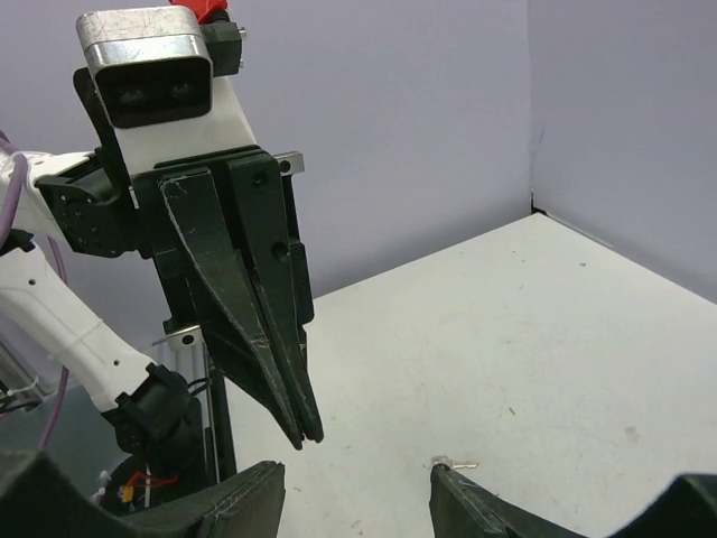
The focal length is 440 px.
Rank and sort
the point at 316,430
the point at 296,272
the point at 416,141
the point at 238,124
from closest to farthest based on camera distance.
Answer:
1. the point at 316,430
2. the point at 238,124
3. the point at 296,272
4. the point at 416,141

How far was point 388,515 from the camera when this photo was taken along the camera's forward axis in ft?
1.528

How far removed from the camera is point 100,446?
0.640 m

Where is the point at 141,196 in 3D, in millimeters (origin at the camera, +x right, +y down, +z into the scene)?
(-84, -28, 172)

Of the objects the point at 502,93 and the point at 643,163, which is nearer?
the point at 643,163

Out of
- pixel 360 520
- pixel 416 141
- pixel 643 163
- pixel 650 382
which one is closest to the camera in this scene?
pixel 360 520

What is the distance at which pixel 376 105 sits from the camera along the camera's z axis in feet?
2.508

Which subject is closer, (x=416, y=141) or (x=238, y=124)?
(x=238, y=124)

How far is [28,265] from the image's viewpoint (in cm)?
44.4

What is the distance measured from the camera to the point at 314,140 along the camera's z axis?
0.754m

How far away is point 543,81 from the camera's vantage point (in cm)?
81.0

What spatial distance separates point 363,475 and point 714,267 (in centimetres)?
57.4

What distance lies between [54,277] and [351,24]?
1.809 feet

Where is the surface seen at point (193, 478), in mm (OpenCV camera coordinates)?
(-204, 263, 547)

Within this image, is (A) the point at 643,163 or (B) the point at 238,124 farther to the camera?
(A) the point at 643,163

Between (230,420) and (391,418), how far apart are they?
0.768ft

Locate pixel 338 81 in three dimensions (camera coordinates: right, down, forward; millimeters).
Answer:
(-29, -306, 723)

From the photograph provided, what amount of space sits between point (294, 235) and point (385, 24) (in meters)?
0.619

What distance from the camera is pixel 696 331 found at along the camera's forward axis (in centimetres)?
57.9

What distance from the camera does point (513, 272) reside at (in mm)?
770

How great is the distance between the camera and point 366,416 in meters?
0.581

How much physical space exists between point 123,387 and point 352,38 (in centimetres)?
59.8

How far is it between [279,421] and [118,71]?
140 millimetres
